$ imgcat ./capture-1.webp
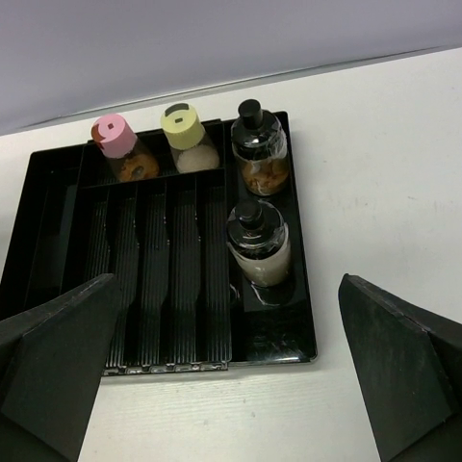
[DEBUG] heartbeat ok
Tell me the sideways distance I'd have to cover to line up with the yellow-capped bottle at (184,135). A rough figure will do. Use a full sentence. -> The left/right gap between the gripper fingers and the yellow-capped bottle at (184,135) measures 5 cm left.
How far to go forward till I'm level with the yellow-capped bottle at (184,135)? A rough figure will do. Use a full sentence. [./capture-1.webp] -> Along the tool axis, the yellow-capped bottle at (184,135) sits beyond the tool tip by 30 cm.
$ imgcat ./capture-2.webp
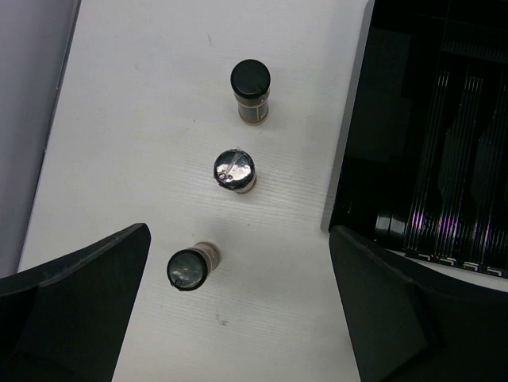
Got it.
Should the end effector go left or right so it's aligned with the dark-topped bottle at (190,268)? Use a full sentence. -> The side of the gripper that the dark-topped bottle at (190,268) is on is the left.
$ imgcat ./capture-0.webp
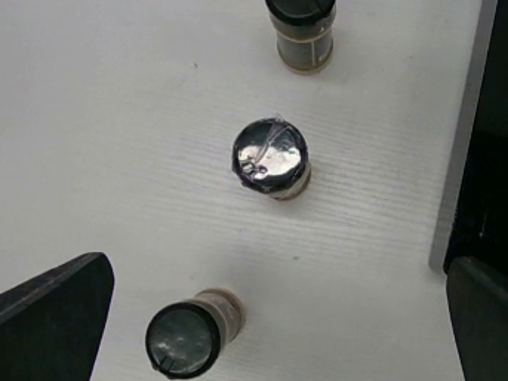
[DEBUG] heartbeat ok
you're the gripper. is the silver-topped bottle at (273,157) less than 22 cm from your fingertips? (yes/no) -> Yes
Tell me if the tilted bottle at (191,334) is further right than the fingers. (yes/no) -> No
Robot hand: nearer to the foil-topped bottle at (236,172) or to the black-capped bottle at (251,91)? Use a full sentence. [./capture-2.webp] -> Checking the foil-topped bottle at (236,172) against the black-capped bottle at (251,91), the one nearer my gripper is the foil-topped bottle.
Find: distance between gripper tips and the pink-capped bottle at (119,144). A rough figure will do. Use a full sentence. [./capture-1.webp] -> Measured at the fingertips, my distance to the pink-capped bottle at (119,144) is 38 cm.
